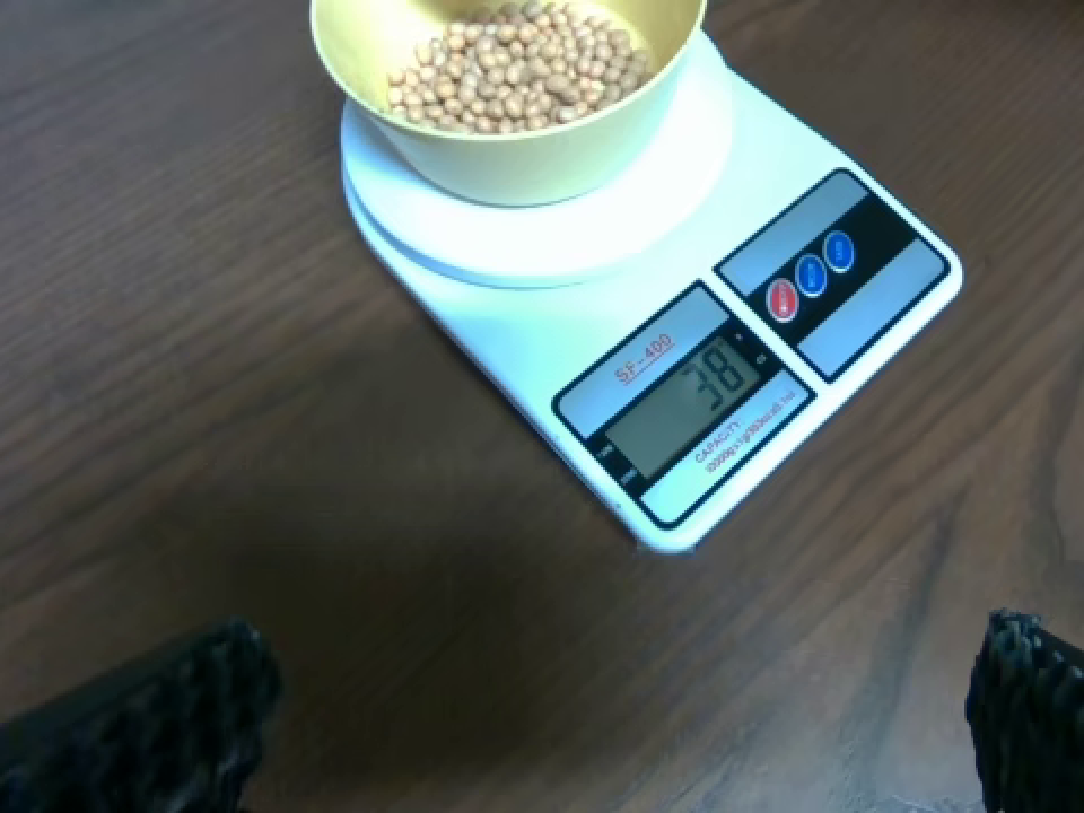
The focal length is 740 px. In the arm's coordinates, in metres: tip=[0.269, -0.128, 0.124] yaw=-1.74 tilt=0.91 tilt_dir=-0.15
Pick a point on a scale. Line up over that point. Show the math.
Scale: pixel (807, 339)
Going straight down, the gripper lands at: (635, 721)
Offset right in the picture: about 0.056 m
Offset up in the picture: about 0.116 m
Picture right, in the arm's axes = (cos(yaw), sin(yaw)) = (cos(-1.74), sin(-1.74)) = (-0.168, -0.986)
Picture up, in the arm's axes = (-sin(yaw), cos(yaw)) = (0.986, -0.168)
Move = offset right * picture right + offset up * picture up = 0.056 * (-0.168, -0.986) + 0.116 * (0.986, -0.168) = (0.105, -0.075) m
New position = tip + move = (0.269, -0.128) + (0.105, -0.075) = (0.374, -0.203) m
Length of the move = sqrt(0.105^2 + (-0.075)^2) = 0.129 m
Lined up to begin with (within 0.02 m)? 0.129 >= 0.02, so no
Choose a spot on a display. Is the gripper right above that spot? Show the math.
Display: pixel (696, 389)
Going straight down, the gripper lands at: (635, 721)
Offset right in the picture: about 0.019 m
Offset up in the picture: about 0.098 m
Picture right, in the arm's axes = (cos(yaw), sin(yaw)) = (cos(-1.74), sin(-1.74)) = (-0.168, -0.986)
Picture up, in the arm's axes = (-sin(yaw), cos(yaw)) = (0.986, -0.168)
Move = offset right * picture right + offset up * picture up = 0.019 * (-0.168, -0.986) + 0.098 * (0.986, -0.168) = (0.093, -0.035) m
New position = tip + move = (0.269, -0.128) + (0.093, -0.035) = (0.362, -0.163) m
Length of the move = sqrt(0.093^2 + (-0.035)^2) = 0.099 m
Lined up (within 0.02 m)? 0.099 >= 0.02, so no
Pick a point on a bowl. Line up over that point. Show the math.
Bowl: pixel (504, 147)
Going straight down, the gripper lands at: (635, 721)
Offset right in the picture: about -0.035 m
Offset up in the picture: about 0.140 m
Picture right, in the arm's axes = (cos(yaw), sin(yaw)) = (cos(-1.74), sin(-1.74)) = (-0.168, -0.986)
Picture up, in the arm's axes = (-sin(yaw), cos(yaw)) = (0.986, -0.168)
Move = offset right * picture right + offset up * picture up = -0.035 * (-0.168, -0.986) + 0.140 * (0.986, -0.168) = (0.144, 0.011) m
New position = tip + move = (0.269, -0.128) + (0.144, 0.011) = (0.413, -0.117) m
Length of the move = sqrt(0.144^2 + 0.011^2) = 0.144 m
Lined up to begin with (within 0.02 m)? 0.144 >= 0.02, so no
